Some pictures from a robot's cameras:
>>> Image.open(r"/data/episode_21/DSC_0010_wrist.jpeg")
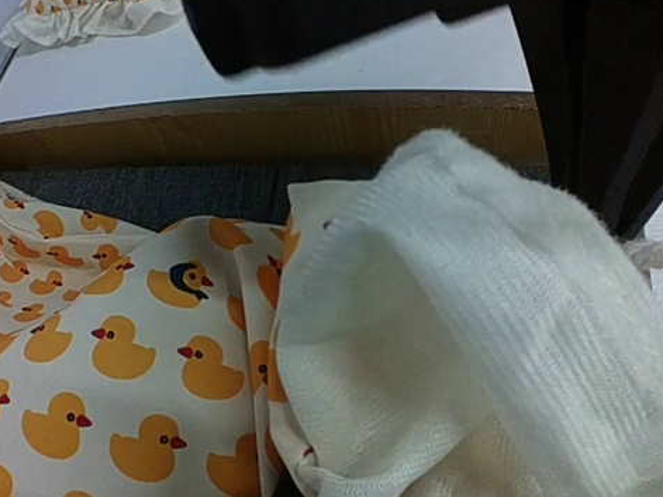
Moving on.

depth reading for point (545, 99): 4.1 inches
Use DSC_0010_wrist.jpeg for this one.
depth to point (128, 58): 15.5 inches
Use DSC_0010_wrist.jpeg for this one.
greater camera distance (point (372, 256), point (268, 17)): Point (372, 256)
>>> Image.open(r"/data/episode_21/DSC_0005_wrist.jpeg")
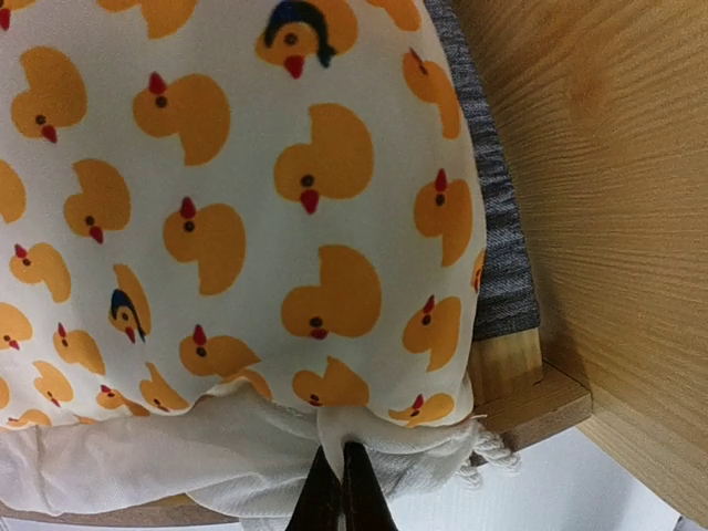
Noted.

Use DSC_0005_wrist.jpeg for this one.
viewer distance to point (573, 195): 3.3 inches
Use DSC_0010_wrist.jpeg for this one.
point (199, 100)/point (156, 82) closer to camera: Point (199, 100)
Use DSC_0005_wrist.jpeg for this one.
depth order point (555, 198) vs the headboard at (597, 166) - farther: Point (555, 198)
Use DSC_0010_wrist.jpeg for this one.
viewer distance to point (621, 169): 3.6 inches
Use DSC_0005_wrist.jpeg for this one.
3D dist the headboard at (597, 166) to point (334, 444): 3.4 inches
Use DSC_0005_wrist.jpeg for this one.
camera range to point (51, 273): 2.6 inches
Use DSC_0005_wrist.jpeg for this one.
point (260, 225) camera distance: 2.4 inches
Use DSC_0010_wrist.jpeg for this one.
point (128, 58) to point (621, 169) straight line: 16.7 inches
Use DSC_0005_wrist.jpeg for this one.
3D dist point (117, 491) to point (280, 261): 3.8 inches
